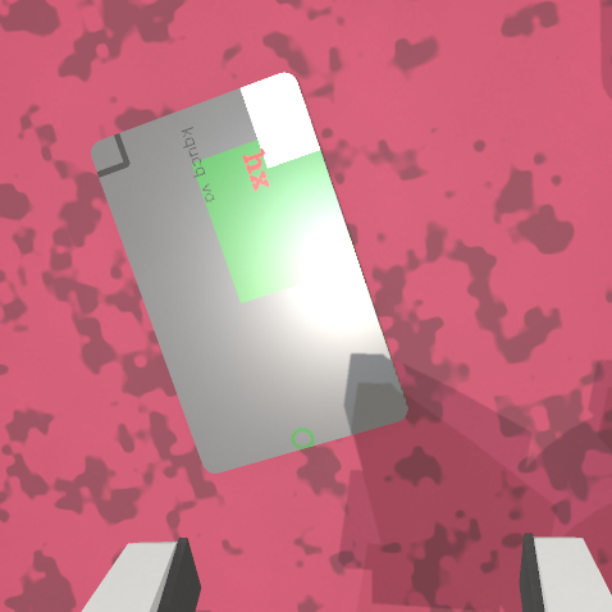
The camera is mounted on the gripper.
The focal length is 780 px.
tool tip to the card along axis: 0.080m.
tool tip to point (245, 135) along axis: 0.095m.
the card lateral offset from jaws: 0.030m left.
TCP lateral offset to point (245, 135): 0.031m left.
